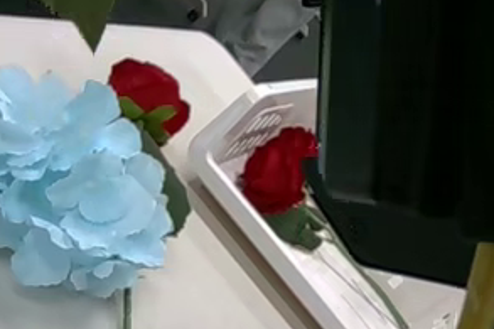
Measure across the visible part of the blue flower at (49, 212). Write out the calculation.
Actual span ~ 12.3 cm
Edges: (37, 286), (70, 92)
Span in the image = sqrt((70 - 37)**2 + (286 - 92)**2) = 197 px
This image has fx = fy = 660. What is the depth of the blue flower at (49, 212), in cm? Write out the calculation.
Depth = focal length * actual span / span in the image = 660 * 12.3 / 197 = 41.2 cm
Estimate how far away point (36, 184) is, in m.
0.404
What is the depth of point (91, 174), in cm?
40.7
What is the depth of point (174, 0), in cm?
331.1
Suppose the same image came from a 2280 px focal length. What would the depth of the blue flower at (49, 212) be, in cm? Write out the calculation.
Depth = focal length * actual span / span in the image = 2280 * 12.3 / 197 = 142.4 cm
